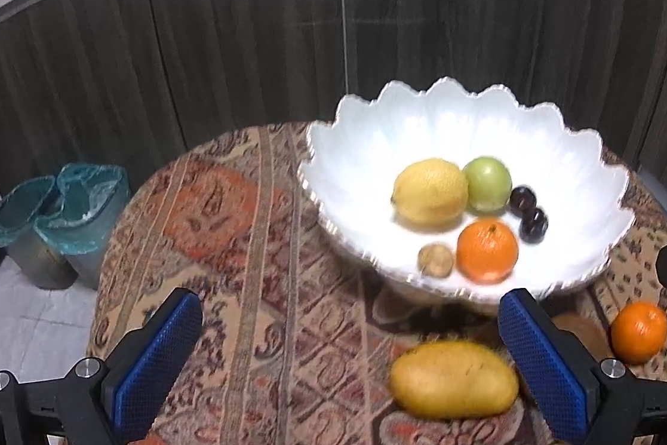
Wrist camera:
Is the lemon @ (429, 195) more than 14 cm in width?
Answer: No
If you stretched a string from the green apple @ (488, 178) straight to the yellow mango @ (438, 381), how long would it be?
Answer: 17 cm
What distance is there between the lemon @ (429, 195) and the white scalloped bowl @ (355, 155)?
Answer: 10 cm
